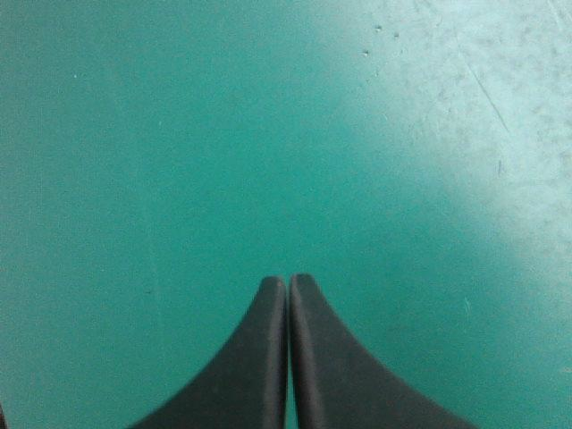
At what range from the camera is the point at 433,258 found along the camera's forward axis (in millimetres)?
223

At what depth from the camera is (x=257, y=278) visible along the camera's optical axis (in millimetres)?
260

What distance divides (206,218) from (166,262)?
0.041 metres

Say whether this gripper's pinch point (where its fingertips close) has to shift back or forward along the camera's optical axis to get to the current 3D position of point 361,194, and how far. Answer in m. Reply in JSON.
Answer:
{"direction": "forward", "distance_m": 0.116}

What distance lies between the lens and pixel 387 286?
0.761ft

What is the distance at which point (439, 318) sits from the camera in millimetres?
223

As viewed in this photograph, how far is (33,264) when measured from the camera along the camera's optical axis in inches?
12.88

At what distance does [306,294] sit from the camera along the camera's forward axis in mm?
104

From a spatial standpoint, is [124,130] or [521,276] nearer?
[521,276]

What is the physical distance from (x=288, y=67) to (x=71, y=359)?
0.253 metres

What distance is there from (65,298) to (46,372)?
0.059 m

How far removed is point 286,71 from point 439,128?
0.291ft

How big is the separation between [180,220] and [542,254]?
19.8 centimetres

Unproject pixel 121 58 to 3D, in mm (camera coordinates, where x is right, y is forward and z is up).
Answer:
(-106, 292, 88)

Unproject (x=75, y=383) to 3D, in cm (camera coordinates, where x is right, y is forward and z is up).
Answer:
(-14.7, 31.6, -13.6)

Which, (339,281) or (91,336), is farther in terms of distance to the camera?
(91,336)

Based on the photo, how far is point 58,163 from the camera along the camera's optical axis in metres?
0.315

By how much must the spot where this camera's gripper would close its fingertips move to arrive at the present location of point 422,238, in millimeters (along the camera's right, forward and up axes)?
(69, 105, 8)

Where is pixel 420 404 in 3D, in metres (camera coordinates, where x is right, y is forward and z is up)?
(0.019, 0.063, -0.030)

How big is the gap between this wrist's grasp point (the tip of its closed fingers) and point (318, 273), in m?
0.128

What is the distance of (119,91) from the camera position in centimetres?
29.3

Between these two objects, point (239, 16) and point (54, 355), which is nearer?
point (239, 16)

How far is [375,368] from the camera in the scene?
0.243ft

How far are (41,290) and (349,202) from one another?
238 mm

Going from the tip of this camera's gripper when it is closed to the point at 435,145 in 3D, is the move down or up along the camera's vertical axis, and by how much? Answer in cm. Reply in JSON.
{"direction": "up", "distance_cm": 5.5}
